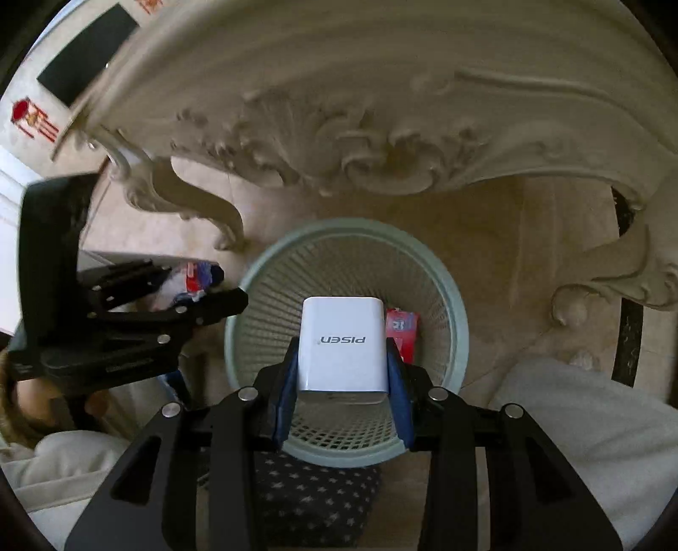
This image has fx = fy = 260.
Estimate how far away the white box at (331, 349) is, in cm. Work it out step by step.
Real span ≈ 3.5 cm
Opposite edges: (298, 349), (385, 350)
Span in the image = √((385 − 298)² + (350 − 349)²) = 87 px
Distance from the camera = focal length × real span / span in the image = 260 × 3.5 / 87 = 10.5 cm
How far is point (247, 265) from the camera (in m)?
0.59
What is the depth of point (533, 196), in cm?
42.6
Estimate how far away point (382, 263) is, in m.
0.31
